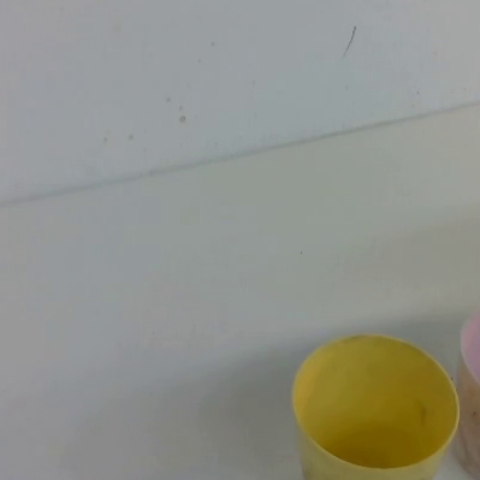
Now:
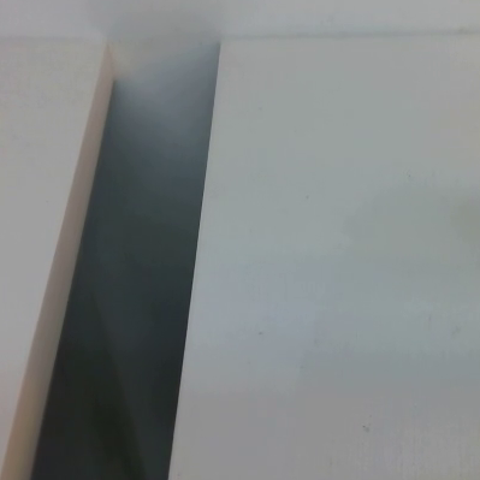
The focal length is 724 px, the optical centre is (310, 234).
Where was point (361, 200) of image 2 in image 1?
[70, 415]
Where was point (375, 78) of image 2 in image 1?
[73, 248]
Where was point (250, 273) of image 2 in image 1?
out of view
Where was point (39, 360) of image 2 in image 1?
out of view
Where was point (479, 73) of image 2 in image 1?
[174, 222]
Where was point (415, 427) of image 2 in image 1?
out of view
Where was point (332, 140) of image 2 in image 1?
[34, 341]
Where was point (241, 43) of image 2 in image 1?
out of view
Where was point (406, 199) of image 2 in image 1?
[114, 402]
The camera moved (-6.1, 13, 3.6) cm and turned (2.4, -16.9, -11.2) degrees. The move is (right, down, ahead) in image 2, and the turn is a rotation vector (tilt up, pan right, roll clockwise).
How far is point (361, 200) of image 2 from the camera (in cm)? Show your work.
In image 1: (70, 415)
Lens distortion: small
Corrected for the turn = (70, 415) rotated by (-2.4, 16.9, 11.2) degrees = (258, 409)
Shift in y = 409 - 200 = 209 px
Pixels from centre = 409 - 234 = 175 px
Depth = (focal length * move down - pixels from centre * move ahead) / shift = (724 * 13 - 175 * 3.6) / 209 = (9412 - 630) / 209 = 8782 / 209 = 42.0 cm
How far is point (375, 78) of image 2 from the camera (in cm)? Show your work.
In image 1: (73, 248)
Lens distortion: small
Corrected for the turn = (73, 248) rotated by (-2.4, 16.9, 11.2) degrees = (292, 253)
Shift in y = 253 - 78 = 175 px
Pixels from centre = 253 - 234 = 19 px
Depth = (focal length * move down - pixels from centre * move ahead) / shift = (724 * 13 - 19 * 3.6) / 175 = (9412 - 68.4) / 175 = 9343.6 / 175 = 53.4 cm
